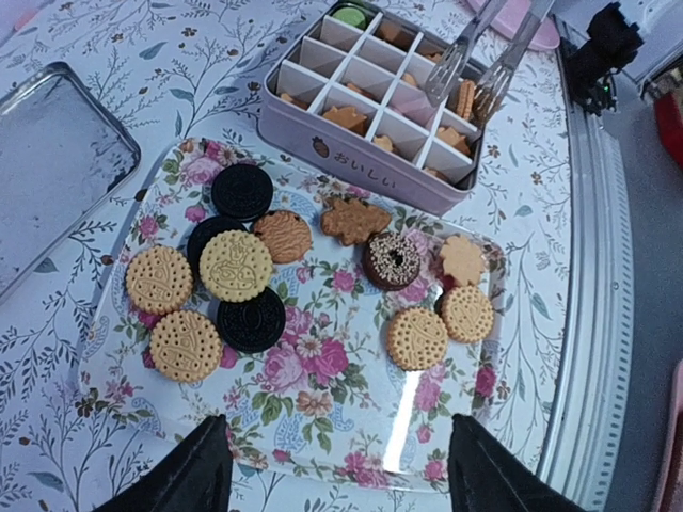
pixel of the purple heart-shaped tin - not in frame
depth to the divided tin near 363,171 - 0.279m
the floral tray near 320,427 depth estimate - 0.229m
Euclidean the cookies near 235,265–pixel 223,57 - 0.222m
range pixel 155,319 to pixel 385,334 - 0.164m
